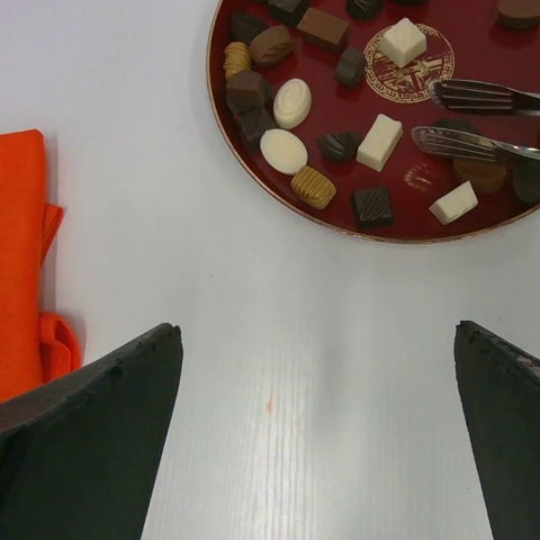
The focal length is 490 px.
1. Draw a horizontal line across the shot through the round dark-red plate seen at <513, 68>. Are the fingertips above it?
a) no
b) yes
a)
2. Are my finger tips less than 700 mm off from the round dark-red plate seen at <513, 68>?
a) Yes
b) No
a)
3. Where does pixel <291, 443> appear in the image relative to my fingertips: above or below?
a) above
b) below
b)
